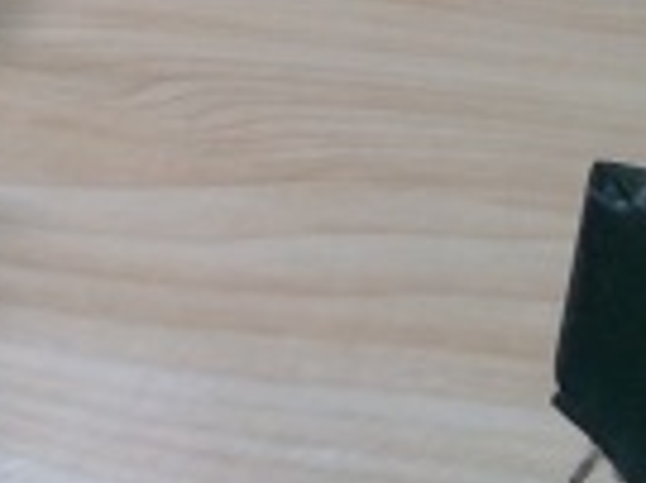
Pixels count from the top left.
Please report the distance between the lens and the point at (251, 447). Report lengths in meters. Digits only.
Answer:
0.173
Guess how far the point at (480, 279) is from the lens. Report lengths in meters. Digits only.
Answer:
0.206
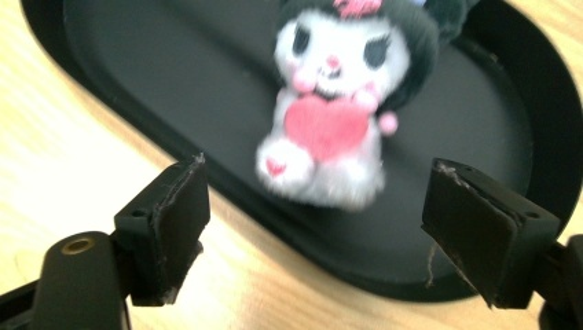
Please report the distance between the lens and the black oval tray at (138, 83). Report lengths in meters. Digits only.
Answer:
0.168
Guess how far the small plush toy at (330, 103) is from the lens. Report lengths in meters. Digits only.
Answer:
0.118
